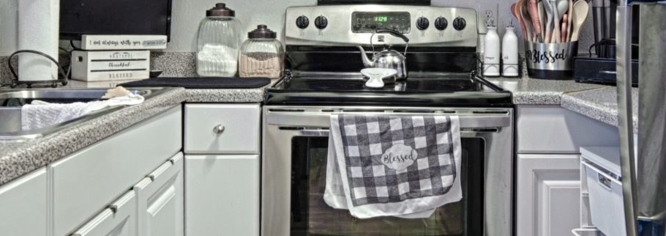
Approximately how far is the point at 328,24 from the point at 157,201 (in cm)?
100

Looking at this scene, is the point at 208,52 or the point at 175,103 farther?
the point at 208,52

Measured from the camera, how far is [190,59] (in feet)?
8.35

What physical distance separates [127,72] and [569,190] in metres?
1.51

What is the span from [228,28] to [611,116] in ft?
4.93

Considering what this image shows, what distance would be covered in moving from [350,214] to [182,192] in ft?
1.60

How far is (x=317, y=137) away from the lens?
1.91m

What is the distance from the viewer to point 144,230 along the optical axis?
1575 millimetres

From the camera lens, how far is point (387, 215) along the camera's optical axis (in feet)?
6.10

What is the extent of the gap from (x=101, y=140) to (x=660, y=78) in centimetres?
98

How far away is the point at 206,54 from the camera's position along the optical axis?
2.42 m

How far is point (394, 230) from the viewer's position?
1.93 meters

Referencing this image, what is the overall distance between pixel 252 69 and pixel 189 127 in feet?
1.57

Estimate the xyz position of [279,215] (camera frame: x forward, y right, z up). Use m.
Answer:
(1.95, -0.15, -0.28)

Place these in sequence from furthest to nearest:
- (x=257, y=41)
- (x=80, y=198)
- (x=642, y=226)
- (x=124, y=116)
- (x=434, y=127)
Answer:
(x=257, y=41) > (x=434, y=127) > (x=124, y=116) > (x=80, y=198) > (x=642, y=226)

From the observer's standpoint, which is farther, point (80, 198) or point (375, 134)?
point (375, 134)

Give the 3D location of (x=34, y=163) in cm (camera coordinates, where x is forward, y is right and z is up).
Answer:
(97, -42, -6)

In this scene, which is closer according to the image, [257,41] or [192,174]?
[192,174]

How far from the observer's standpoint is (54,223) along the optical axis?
1061 mm

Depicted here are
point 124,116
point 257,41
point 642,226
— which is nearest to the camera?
point 642,226

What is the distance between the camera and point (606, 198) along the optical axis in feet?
4.49

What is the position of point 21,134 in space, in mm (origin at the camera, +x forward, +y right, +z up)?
(1065, -478, -24)

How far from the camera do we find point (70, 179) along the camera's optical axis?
1124 mm
